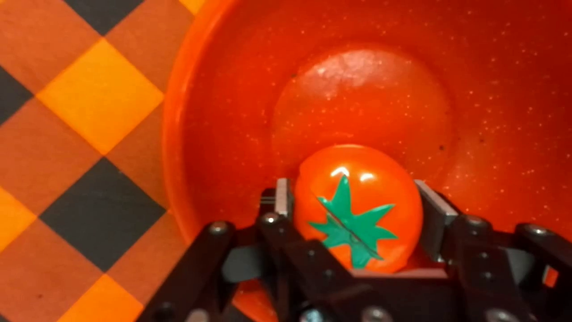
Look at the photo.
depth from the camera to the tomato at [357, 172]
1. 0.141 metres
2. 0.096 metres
1
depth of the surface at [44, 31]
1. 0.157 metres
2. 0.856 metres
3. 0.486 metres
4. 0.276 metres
1
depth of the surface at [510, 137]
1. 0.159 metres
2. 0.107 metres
1
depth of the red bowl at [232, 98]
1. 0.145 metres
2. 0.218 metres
1
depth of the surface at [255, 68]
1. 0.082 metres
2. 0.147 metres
2
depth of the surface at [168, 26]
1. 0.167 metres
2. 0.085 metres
1
